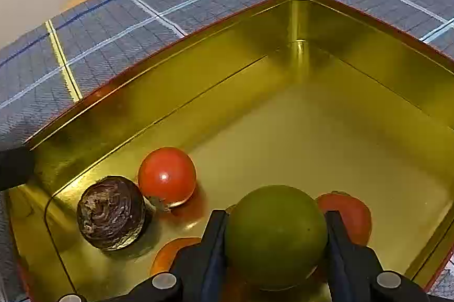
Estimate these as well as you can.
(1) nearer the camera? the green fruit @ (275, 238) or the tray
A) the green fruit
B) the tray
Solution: A
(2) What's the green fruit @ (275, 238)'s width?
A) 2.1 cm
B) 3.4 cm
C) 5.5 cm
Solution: B
